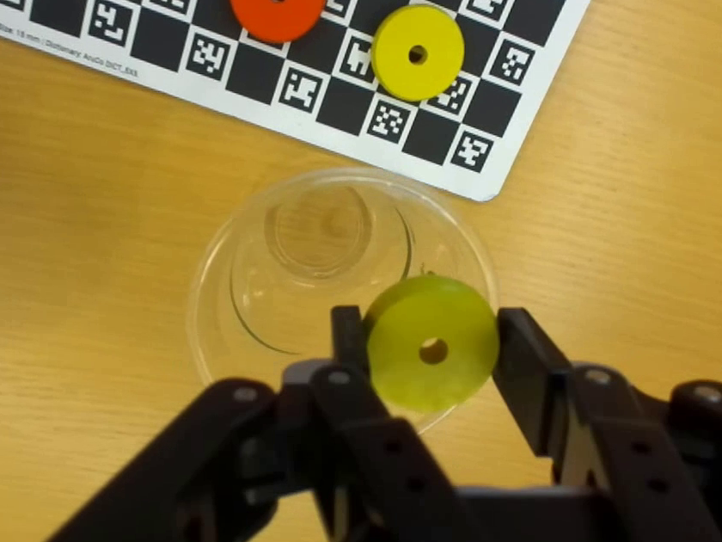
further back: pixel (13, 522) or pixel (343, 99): pixel (13, 522)
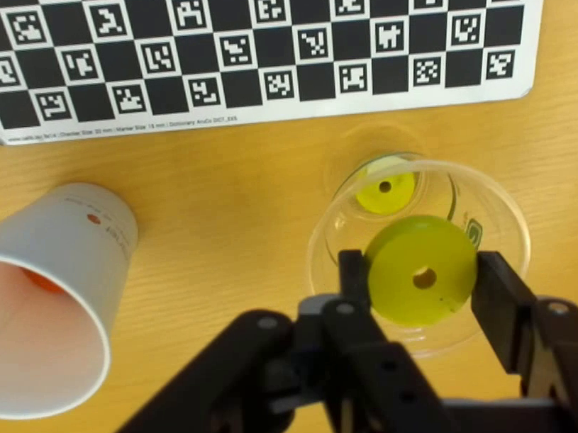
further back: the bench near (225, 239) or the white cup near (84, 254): the bench
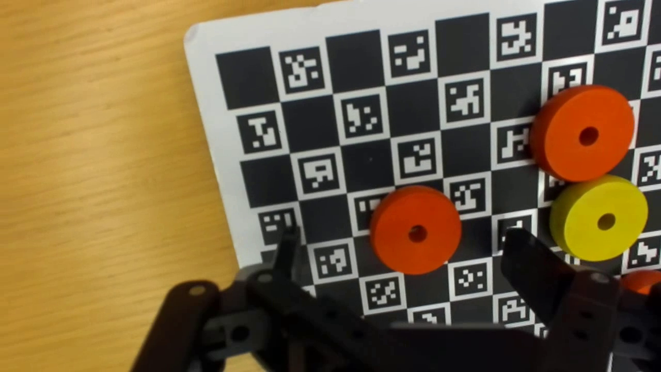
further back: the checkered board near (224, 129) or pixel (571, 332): the checkered board near (224, 129)
